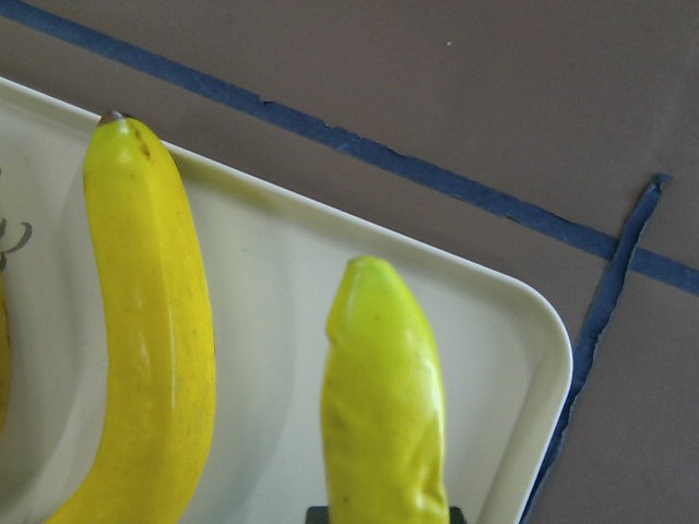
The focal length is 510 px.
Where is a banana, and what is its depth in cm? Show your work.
Location: (382, 397)
Edge pixels: (321, 393), (443, 388)
Size in the image = sqrt((443 - 321)**2 + (393 - 388)**2) = 122 px
True size ~ 3.2 cm
Distance = focal length * true size / size in the image = 510 * 3.2 / 122 = 13.4 cm
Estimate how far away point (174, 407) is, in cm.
18.1
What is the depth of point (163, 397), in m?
0.18
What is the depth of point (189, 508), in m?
0.21
